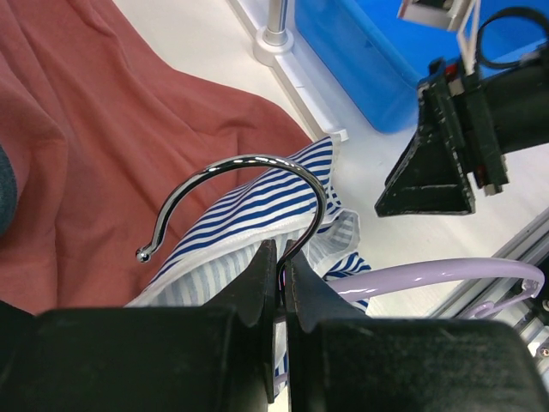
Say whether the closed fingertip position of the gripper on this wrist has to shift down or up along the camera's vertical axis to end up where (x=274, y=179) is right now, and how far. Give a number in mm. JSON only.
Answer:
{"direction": "up", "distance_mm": 43}

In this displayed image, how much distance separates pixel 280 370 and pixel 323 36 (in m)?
0.417

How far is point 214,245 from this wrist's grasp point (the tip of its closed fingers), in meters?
0.091

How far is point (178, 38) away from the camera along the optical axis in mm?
482

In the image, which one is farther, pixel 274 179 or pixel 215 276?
pixel 274 179

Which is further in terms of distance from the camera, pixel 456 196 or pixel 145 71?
pixel 145 71

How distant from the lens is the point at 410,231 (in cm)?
40.6

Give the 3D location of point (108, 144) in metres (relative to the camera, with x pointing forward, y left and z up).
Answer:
(0.298, 0.152, 0.055)

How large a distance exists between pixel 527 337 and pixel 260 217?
33.9 centimetres

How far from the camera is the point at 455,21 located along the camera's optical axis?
0.678 feet

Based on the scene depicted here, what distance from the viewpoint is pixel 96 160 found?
29.3cm

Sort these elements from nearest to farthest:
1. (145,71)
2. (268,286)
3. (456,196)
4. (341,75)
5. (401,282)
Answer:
(268,286), (401,282), (456,196), (145,71), (341,75)

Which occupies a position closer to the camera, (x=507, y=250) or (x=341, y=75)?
(x=507, y=250)

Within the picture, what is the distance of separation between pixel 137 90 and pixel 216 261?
0.704 ft

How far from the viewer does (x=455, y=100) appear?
219mm

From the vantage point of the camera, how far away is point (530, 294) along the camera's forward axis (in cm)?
37.4

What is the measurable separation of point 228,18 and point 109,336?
22.57 inches

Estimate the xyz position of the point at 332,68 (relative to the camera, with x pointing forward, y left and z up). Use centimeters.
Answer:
(48.1, -7.7, 20.0)

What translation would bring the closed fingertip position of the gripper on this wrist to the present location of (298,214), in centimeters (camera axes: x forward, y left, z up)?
(12.7, -1.5, 1.3)

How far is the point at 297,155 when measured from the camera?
359 mm

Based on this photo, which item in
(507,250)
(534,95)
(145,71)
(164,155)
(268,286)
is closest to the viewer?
(268,286)

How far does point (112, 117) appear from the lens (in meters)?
0.305

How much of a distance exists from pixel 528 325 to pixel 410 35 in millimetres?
458

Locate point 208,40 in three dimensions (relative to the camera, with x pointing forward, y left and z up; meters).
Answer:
(0.489, 0.103, 0.243)

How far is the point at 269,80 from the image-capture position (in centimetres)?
47.3

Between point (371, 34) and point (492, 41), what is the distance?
0.361 meters

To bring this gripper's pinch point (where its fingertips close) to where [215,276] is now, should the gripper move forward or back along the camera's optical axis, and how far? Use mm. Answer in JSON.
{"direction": "forward", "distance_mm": 81}
